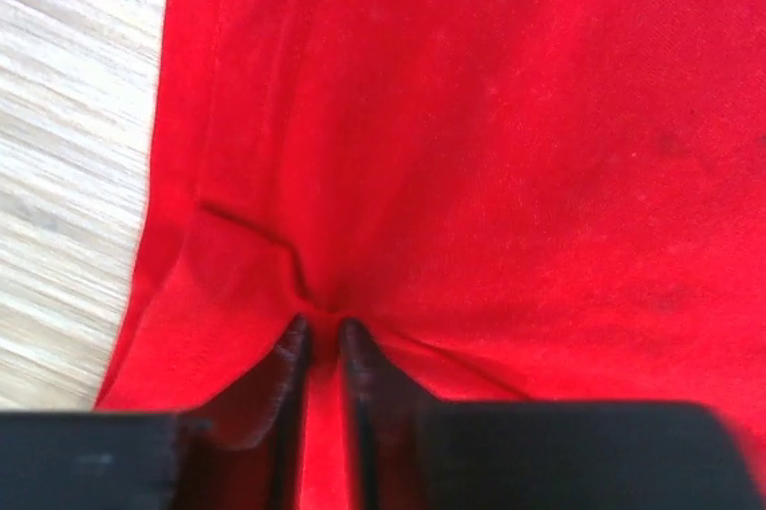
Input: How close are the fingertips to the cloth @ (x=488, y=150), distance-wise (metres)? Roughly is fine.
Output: 0.06 m
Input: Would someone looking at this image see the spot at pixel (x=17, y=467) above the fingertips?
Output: no
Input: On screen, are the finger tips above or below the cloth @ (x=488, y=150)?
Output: below
